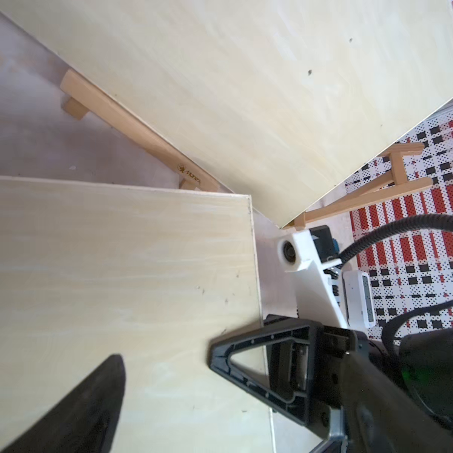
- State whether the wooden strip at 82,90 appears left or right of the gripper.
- Left
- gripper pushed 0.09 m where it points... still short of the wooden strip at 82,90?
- Yes
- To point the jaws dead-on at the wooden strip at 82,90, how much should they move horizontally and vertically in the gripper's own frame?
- Left 0.143 m / up 0.085 m
